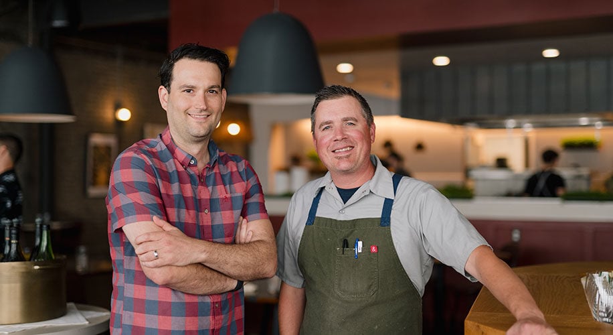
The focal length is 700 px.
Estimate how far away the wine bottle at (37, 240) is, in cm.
295.7
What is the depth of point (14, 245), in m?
2.84
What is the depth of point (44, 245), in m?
2.96
